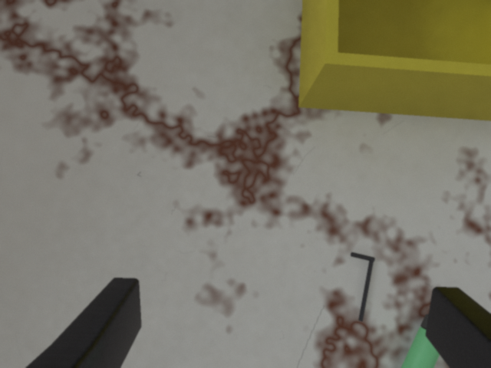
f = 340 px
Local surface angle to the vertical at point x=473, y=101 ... 0°
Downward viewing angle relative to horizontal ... 82°
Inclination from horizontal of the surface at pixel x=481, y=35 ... 0°
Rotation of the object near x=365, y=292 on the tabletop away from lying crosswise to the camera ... 77°
